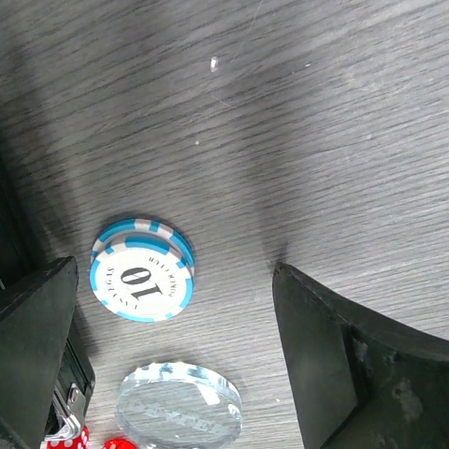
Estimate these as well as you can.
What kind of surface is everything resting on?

A grey wood-grain surface.

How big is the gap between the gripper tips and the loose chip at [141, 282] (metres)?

The gap is 0.014 meters.

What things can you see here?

Poker chips, a clear round disc, red dice, part of a black case, and dark gripper fingers.

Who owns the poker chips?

I can't tell from the photo.

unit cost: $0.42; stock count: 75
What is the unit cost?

$0.42

